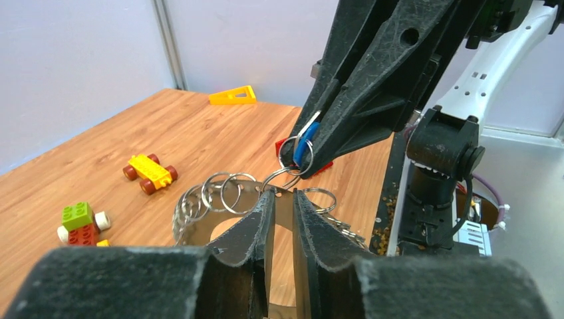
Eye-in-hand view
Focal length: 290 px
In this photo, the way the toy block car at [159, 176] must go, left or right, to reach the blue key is right.
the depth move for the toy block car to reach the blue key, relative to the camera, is closer
